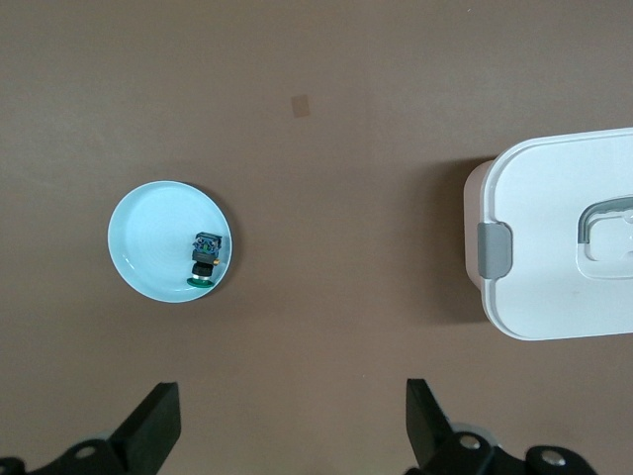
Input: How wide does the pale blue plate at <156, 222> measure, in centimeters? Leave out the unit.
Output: 18.3
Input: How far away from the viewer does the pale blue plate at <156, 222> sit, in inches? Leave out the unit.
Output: 22.7
